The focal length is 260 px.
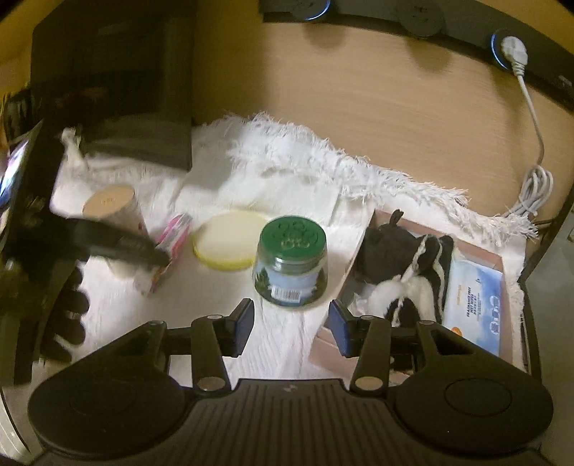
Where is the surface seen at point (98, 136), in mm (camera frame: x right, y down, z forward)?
(-362, -201, 382)

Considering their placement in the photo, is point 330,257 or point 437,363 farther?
point 330,257

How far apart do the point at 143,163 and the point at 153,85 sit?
170 millimetres

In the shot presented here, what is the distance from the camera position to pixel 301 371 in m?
0.23

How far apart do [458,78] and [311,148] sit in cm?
24.3

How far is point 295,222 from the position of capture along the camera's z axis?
266mm

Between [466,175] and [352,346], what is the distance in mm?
367

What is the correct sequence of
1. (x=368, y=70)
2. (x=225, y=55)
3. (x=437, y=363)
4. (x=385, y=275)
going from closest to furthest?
1. (x=437, y=363)
2. (x=385, y=275)
3. (x=368, y=70)
4. (x=225, y=55)

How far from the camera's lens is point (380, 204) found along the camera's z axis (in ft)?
1.21

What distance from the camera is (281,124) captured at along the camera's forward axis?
0.37 m

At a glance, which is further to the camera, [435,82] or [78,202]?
[78,202]

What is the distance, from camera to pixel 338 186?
366 millimetres

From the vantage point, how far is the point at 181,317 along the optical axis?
258 mm

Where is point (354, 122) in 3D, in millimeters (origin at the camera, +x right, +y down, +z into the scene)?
(93, -179, 362)

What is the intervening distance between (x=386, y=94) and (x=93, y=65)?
500 mm

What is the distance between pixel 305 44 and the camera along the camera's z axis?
31.7cm

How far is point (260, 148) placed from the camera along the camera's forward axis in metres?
0.38

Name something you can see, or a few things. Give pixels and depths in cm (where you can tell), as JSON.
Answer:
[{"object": "blue-white wipes pack", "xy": [473, 304], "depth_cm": 24.6}, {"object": "white cable", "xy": [535, 179]}, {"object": "dark box", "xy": [144, 89], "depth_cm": 29.8}, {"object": "green-lidded jar", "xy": [291, 261], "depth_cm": 23.8}, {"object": "pink box", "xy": [495, 261], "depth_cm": 28.4}, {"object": "black-and-white plush toy", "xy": [405, 272]}]
